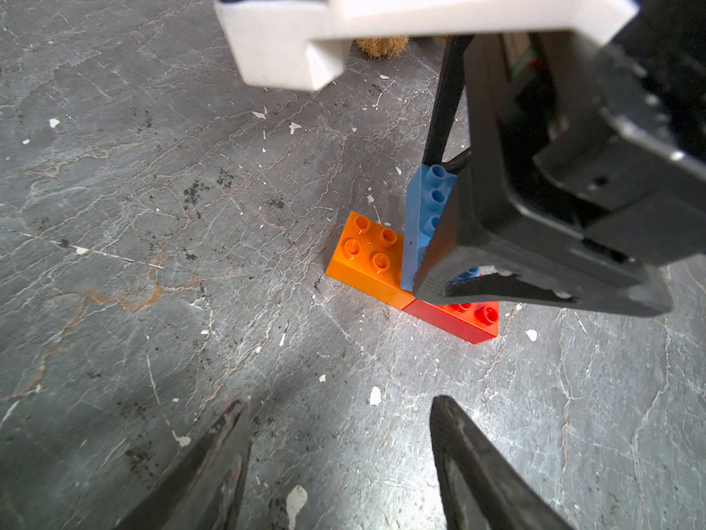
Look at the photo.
**Question:** What is the depth separation between the surface at (46, 445) and the red brick @ (470, 322), the farther of the two? Measure in centimeters. No need to be exact. Format: JSON
**Answer:** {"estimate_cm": 6}

**Question:** Would you say the orange brick @ (366, 256) sits under 28cm away from the camera? Format: JSON
**Answer:** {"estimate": true}

**Question:** The surface at (399, 420) is less than 37cm from camera, true? Format: JSON
**Answer:** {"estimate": true}

